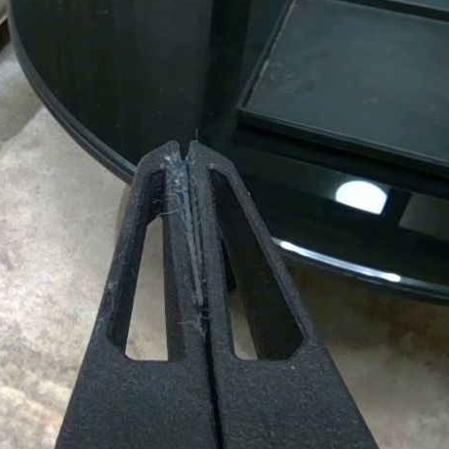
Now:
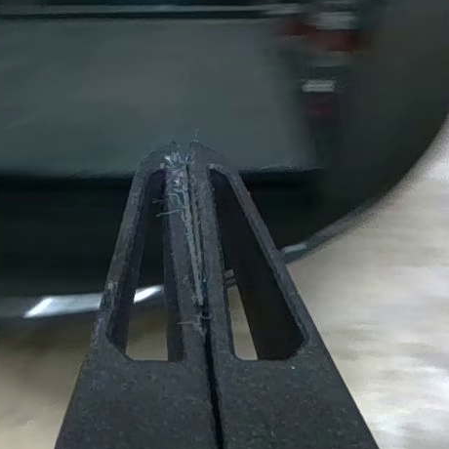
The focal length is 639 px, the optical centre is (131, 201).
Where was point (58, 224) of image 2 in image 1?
[398, 201]
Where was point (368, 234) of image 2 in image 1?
out of view
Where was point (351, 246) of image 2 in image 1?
out of view
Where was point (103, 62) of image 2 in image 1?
out of view
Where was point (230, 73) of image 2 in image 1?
out of view
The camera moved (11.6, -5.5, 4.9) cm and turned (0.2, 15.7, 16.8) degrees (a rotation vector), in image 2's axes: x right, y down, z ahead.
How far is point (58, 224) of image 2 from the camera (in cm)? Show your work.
Same point in image 1: (398, 201)
Lens distortion: small
Without the rotation = (398, 201) rotated by (-0.2, -15.7, -16.8) degrees = (201, 156)
Parallax in x = 201 - 58 = 143 px
Pixels from centre = 201 - 131 = 70 px
Depth = (focal length × move right - pixels from centre × move ahead) / parallax = (639 × 11.6 - 70 × 4.9) / 143 = (7412.4 - 343) / 143 = 7069.4 / 143 = 49.4 cm
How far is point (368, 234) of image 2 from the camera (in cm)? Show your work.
Same point in image 1: out of view, so can't triangulate
Depth ≈ 102.9 cm
